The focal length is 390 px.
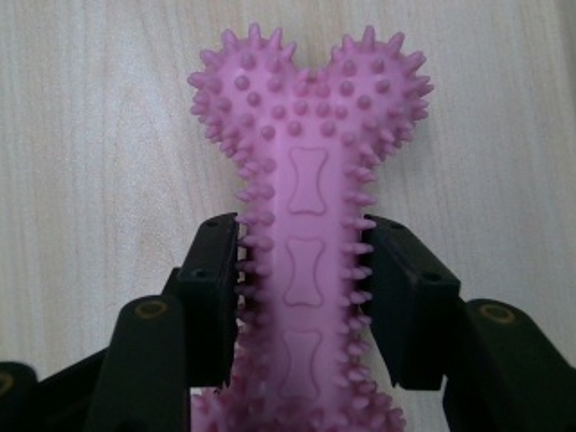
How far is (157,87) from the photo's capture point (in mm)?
118

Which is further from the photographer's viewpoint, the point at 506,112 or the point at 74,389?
the point at 506,112

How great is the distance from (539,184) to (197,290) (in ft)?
0.343

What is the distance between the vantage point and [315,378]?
73 millimetres

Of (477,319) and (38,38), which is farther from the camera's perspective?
(38,38)

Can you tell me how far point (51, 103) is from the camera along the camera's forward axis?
117 millimetres

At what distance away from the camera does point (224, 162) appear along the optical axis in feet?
0.384

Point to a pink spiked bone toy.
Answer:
(306, 197)

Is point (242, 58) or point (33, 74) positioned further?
point (33, 74)

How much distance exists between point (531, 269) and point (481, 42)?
0.068m

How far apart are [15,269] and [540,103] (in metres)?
0.166

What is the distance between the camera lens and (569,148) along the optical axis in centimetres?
11.9

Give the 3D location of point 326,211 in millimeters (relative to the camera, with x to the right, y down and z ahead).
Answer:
(7, -1, 75)

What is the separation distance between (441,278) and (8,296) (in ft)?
0.403

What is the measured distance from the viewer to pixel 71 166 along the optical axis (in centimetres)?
11.6

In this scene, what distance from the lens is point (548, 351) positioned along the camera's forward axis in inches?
2.31

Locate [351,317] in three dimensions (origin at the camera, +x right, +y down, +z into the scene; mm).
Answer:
(12, 20, 76)

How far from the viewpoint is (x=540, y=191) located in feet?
0.388
